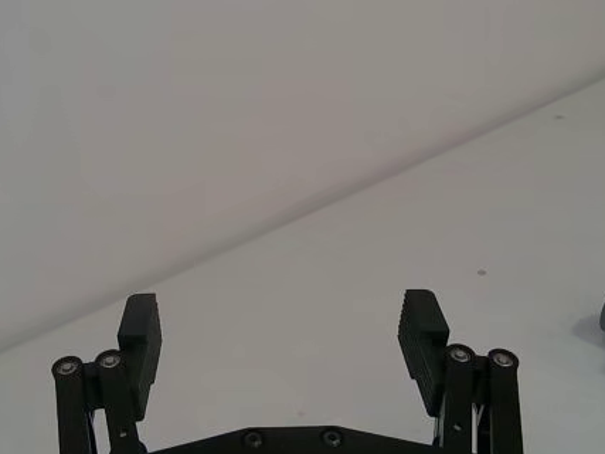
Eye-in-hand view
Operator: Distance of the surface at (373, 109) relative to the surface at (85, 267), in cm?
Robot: 26.1 centimeters.
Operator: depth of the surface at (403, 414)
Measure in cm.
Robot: 29.5 centimeters.
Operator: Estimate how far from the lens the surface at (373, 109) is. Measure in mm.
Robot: 471 millimeters.
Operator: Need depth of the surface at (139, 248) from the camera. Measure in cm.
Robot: 39.9 centimeters.
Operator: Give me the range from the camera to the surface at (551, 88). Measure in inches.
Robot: 23.2 inches.
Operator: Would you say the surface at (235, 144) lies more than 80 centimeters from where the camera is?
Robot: No.
